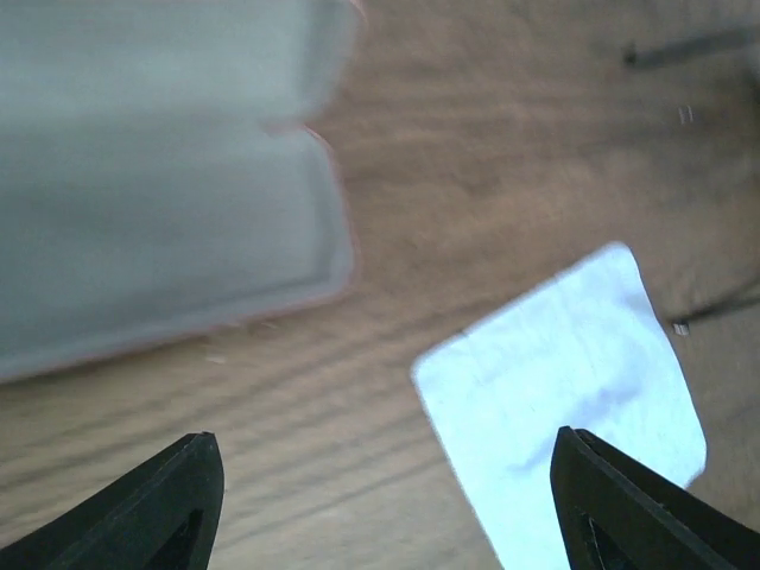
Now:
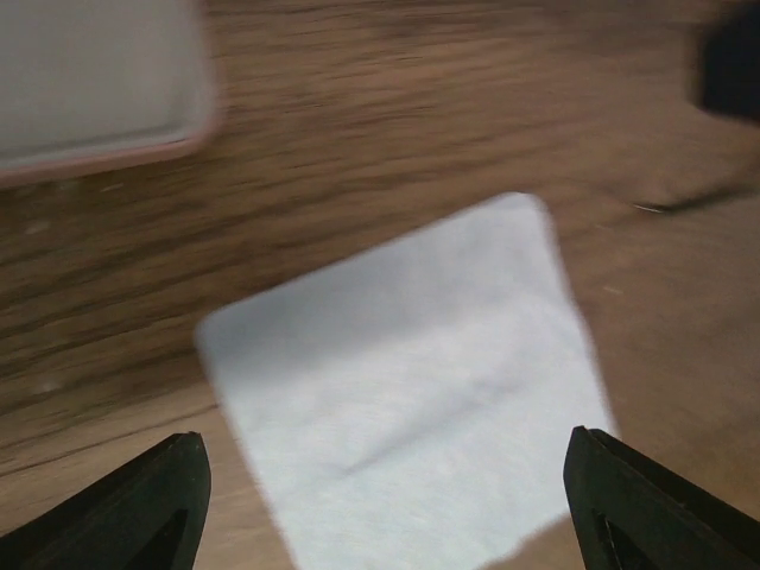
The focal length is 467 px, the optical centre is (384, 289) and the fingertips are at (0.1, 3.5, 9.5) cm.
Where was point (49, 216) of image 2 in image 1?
[224, 353]
